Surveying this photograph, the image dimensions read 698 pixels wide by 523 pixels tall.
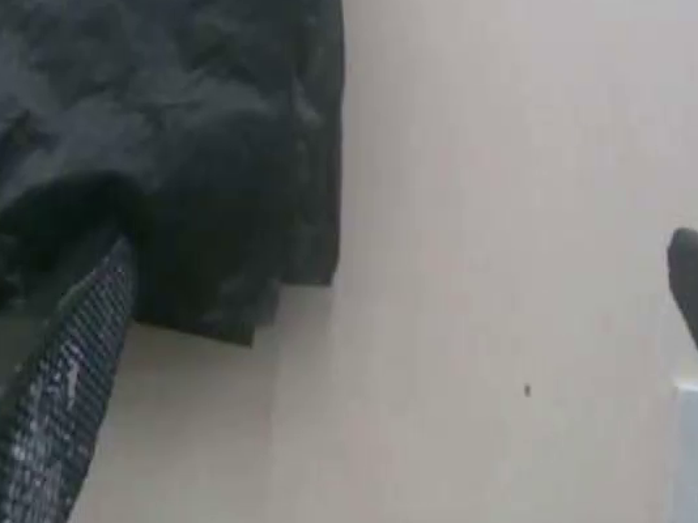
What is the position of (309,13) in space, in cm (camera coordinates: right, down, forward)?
(-2.4, -11.1, 37.7)

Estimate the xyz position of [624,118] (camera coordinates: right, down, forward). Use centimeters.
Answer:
(18.8, -7.4, 43.3)

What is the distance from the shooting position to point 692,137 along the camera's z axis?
1.429 feet

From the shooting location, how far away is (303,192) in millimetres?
389

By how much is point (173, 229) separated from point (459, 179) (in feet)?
0.63

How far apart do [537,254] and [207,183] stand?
229mm

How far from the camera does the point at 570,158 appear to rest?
1.429 ft

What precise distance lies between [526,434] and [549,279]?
0.09 meters

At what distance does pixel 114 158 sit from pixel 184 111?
0.147ft

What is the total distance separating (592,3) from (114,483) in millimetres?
417

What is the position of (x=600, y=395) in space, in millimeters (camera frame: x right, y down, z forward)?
(180, 72, 456)

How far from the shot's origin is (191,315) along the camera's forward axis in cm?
38.9

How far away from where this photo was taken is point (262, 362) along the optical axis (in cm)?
45.0

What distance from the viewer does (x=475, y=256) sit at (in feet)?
1.45

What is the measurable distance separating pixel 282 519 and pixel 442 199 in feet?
0.68

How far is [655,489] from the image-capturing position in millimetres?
466

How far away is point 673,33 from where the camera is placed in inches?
16.79

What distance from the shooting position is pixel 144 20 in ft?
1.22
